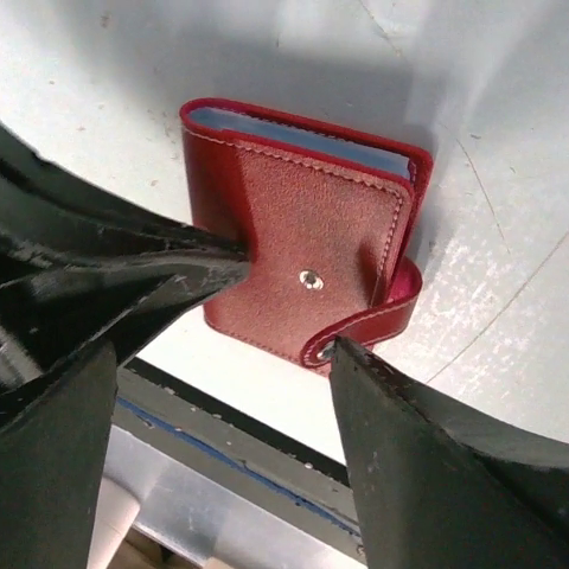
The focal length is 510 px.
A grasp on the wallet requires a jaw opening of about 0.080 m.
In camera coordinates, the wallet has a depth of 0.152 m.
